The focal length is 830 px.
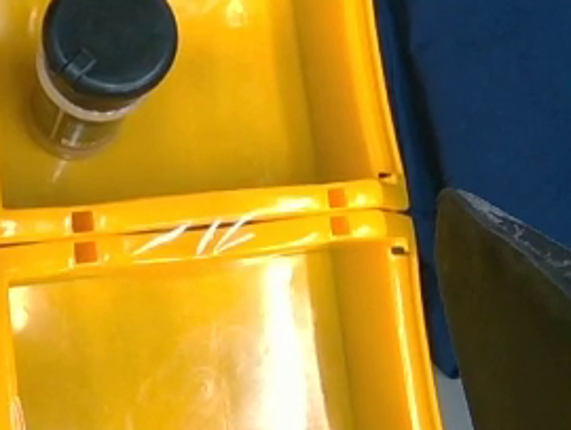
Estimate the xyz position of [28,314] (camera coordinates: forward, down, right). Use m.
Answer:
(0.321, 0.039, -0.101)

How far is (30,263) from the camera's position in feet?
0.825

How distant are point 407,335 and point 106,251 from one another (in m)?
0.132

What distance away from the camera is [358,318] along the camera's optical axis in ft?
1.172

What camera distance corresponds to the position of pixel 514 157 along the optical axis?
370 mm

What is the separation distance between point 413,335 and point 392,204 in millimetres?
54

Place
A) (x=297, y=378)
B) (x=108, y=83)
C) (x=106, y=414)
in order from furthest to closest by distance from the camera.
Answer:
(x=297, y=378) → (x=106, y=414) → (x=108, y=83)

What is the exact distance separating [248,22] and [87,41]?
0.478ft

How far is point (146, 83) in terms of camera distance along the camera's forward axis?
0.240 meters

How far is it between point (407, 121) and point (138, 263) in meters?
0.157

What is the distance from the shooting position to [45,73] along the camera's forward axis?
248 mm

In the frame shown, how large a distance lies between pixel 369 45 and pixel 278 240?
0.108 m

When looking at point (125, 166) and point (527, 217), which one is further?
point (527, 217)

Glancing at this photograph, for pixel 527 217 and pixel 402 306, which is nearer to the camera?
pixel 402 306

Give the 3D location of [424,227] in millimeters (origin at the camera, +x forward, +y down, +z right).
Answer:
(370, 4, 59)

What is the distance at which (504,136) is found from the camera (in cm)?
37.0

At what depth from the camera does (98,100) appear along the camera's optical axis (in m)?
0.242

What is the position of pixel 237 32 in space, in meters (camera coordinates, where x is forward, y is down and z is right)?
(0.367, -0.082, -0.022)

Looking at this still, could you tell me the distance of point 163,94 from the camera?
35.1 centimetres

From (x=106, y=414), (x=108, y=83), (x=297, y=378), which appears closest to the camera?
(x=108, y=83)

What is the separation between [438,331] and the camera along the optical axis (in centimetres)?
38.1

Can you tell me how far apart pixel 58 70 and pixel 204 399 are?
0.537ft

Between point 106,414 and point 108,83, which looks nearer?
point 108,83
